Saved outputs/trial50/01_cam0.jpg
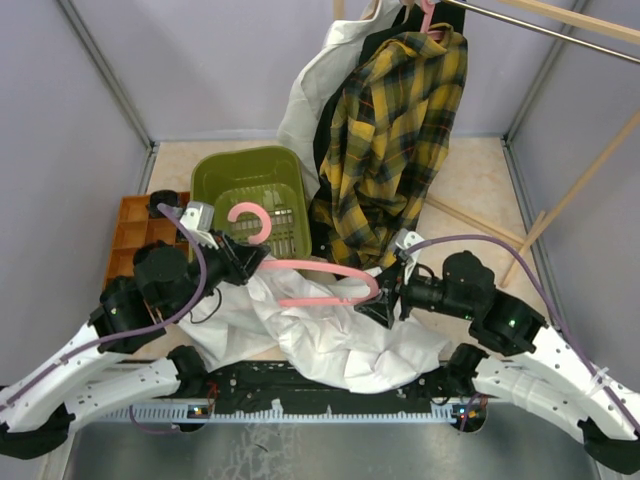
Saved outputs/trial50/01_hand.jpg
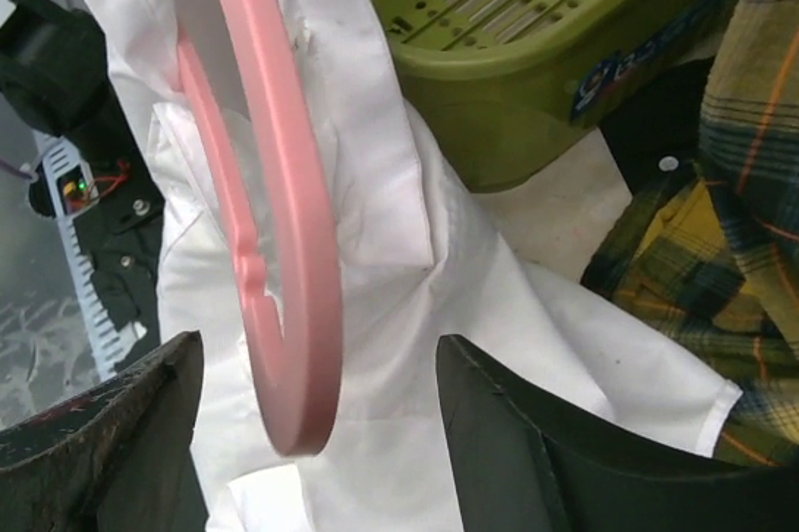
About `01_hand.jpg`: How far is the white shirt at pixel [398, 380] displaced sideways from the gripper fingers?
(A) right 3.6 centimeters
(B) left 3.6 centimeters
A

